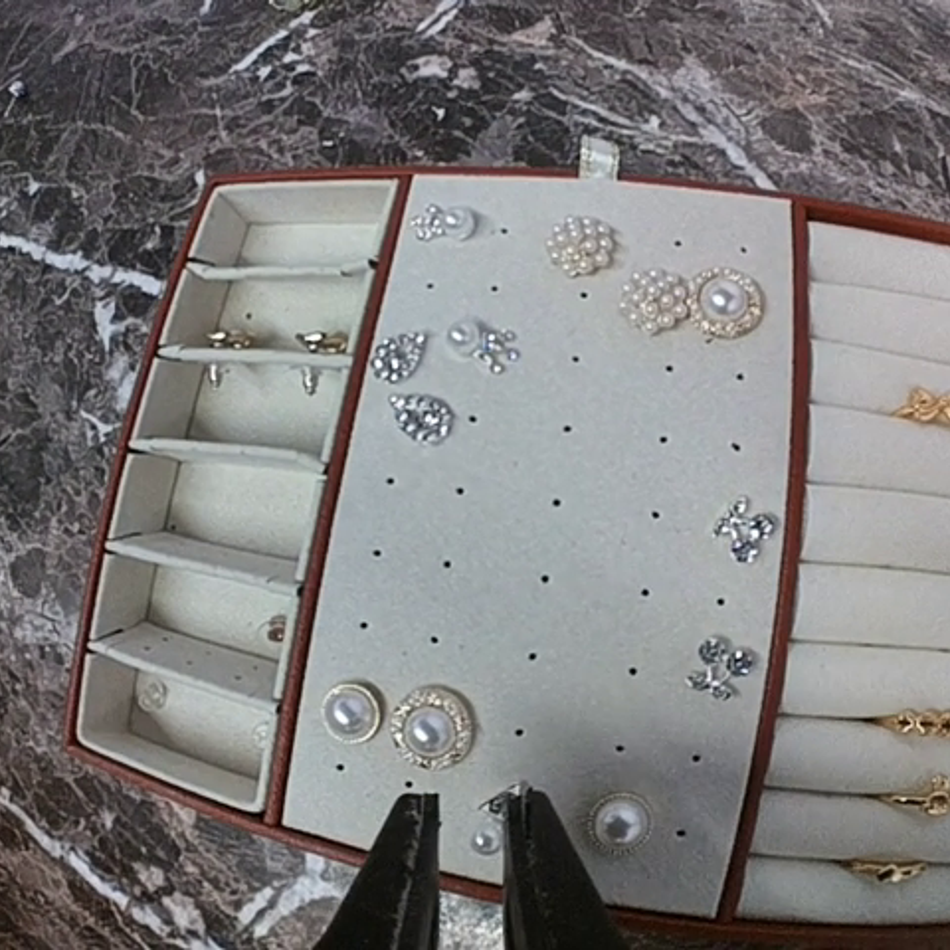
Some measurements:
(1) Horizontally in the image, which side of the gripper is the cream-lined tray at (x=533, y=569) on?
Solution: Right.
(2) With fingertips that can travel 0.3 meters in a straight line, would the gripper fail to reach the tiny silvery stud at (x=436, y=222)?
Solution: No.
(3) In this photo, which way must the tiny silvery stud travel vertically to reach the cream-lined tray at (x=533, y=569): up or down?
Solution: Down.
